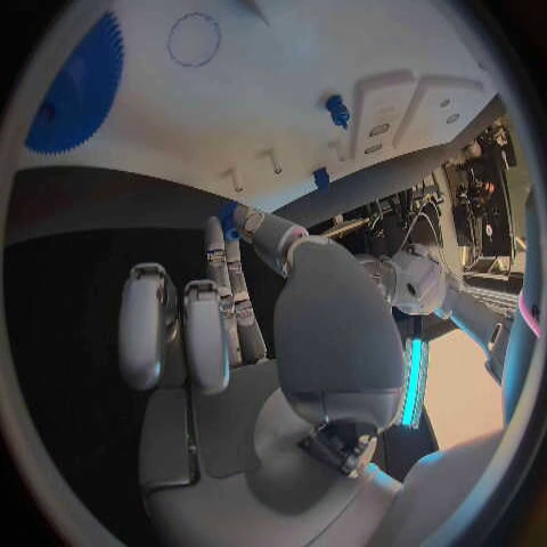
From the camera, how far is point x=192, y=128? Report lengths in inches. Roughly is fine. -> 3
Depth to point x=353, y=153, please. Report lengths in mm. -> 158
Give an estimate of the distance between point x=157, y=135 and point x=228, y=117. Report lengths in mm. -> 47
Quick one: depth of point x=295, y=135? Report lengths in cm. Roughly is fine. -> 12
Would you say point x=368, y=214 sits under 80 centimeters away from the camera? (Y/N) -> N
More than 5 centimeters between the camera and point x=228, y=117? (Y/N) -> Y
